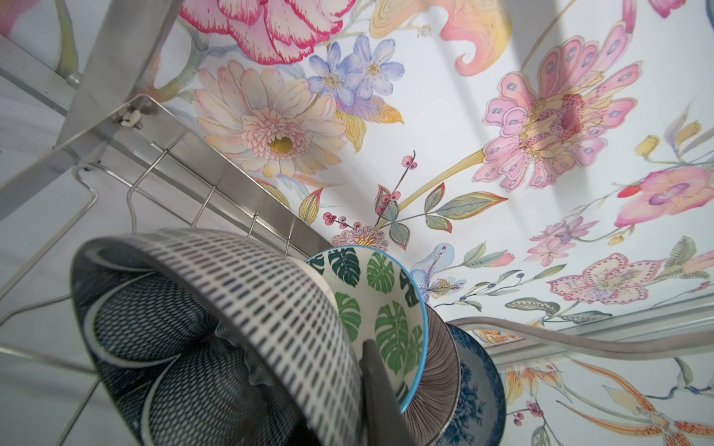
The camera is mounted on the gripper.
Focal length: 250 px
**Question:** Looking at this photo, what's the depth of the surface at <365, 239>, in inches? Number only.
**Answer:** 13.9

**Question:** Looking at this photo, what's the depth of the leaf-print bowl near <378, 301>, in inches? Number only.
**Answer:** 7.7

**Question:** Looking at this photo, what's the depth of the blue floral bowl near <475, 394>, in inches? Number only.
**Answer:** 9.7

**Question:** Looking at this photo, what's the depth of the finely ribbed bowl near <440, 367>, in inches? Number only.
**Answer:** 7.4

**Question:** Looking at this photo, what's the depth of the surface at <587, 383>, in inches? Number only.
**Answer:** 18.9

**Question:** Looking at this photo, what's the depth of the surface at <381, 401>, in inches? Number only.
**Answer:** 2.5

